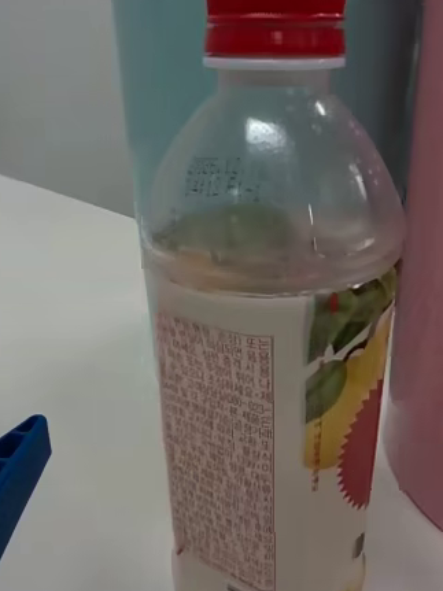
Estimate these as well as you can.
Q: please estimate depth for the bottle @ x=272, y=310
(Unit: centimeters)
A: 11.4
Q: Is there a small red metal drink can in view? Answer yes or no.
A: no
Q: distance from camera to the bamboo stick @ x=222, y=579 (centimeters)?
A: not found
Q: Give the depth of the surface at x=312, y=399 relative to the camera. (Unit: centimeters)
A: 12.6
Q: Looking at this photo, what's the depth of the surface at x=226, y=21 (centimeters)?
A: 11.0
